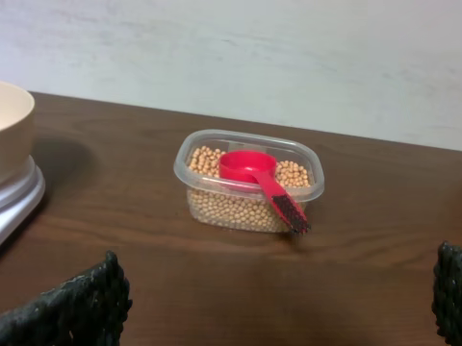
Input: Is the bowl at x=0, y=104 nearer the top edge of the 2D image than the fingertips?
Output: Yes.
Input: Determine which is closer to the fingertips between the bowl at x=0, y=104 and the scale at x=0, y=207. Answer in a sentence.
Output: The scale is nearer.
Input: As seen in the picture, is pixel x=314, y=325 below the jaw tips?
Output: Yes.
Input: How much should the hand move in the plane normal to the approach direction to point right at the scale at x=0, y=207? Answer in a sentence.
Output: Shift 24.5 cm to the left and 7.3 cm down.
